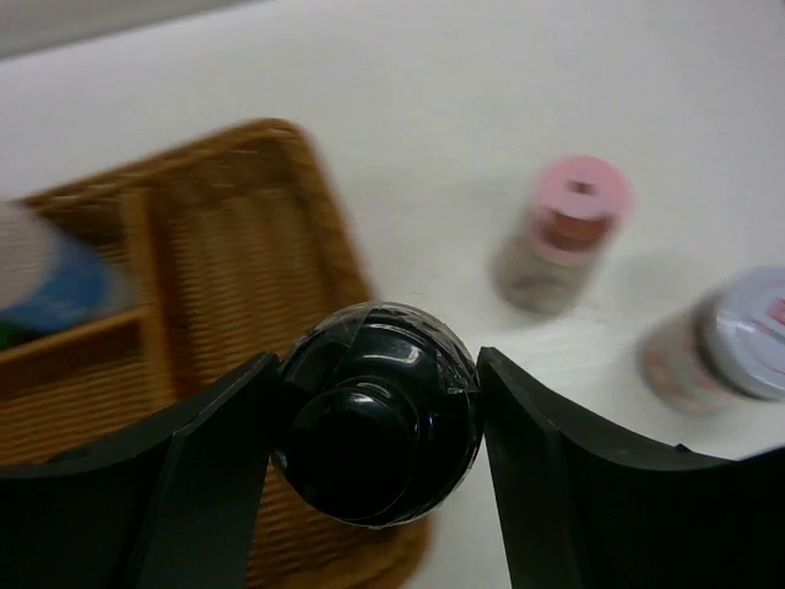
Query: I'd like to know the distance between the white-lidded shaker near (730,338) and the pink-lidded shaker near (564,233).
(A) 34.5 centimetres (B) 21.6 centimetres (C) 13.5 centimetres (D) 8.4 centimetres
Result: D
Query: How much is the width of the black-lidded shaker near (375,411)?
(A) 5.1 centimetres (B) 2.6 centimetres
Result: A
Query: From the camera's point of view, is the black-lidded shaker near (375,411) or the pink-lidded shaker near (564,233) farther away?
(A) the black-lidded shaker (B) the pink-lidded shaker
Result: B
